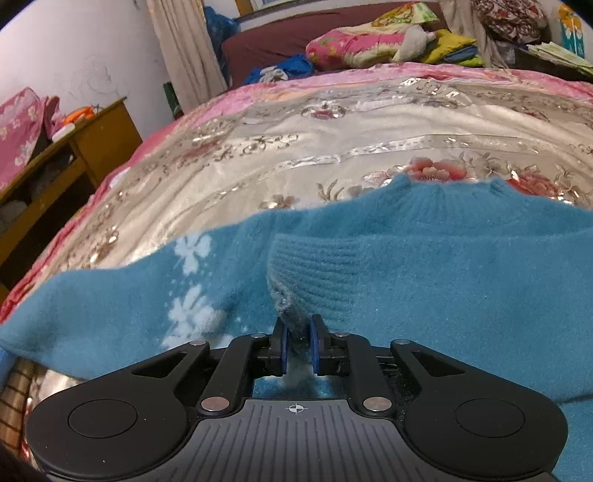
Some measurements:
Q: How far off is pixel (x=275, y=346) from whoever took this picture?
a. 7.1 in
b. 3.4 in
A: b. 3.4 in
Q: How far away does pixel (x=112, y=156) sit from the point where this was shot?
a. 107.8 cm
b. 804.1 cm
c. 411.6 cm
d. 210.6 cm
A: a. 107.8 cm
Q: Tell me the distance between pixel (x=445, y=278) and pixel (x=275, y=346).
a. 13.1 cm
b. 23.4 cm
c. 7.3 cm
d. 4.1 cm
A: a. 13.1 cm
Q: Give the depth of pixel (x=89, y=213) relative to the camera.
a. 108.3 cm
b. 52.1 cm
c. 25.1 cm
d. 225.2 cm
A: b. 52.1 cm
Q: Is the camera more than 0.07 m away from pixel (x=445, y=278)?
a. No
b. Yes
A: b. Yes
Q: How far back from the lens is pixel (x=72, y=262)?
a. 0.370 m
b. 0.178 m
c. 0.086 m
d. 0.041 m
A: a. 0.370 m
